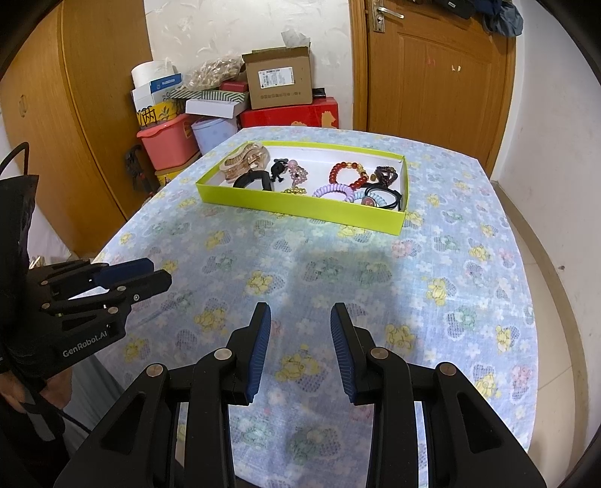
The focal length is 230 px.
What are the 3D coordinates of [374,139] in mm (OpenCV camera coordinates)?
(160, -239, 431)

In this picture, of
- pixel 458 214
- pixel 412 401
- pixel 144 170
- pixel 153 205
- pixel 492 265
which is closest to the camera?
pixel 412 401

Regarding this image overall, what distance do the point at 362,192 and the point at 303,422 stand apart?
260 mm

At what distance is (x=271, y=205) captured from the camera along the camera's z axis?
0.275 m

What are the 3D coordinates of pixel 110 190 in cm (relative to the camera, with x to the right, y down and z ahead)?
(-72.2, -23.6, 64.0)

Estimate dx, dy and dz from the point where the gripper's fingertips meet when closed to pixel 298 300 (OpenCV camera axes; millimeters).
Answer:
(-2, 6, 70)

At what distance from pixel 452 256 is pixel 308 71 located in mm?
832

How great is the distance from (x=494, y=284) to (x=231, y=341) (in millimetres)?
257

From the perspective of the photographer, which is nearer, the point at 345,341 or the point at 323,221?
the point at 345,341

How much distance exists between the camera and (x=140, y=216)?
319 millimetres

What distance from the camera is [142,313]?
0.197 meters

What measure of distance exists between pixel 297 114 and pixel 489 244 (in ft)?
2.702

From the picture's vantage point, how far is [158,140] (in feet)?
2.391

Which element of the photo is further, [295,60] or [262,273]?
[295,60]

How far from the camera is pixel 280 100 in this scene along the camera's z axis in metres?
0.761

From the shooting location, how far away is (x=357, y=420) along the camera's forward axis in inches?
5.00

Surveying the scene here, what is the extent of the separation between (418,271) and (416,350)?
81mm

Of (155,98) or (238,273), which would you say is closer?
(238,273)

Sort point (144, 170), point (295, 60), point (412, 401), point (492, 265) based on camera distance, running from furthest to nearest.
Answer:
point (144, 170) > point (295, 60) > point (492, 265) > point (412, 401)

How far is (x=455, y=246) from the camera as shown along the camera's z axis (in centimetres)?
22.3

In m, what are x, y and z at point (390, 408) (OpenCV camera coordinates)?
(0.026, 0.044, 0.050)

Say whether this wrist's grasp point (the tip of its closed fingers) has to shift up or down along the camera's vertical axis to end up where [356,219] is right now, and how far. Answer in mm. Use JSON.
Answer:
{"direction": "up", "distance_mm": 72}

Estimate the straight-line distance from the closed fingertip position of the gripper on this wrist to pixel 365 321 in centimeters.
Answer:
7.7

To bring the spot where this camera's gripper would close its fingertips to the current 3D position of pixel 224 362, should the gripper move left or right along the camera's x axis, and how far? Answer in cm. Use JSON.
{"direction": "left", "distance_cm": 2.8}

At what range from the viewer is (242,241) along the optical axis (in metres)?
0.256

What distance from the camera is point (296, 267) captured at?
22.4 centimetres

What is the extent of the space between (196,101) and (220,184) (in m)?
0.618
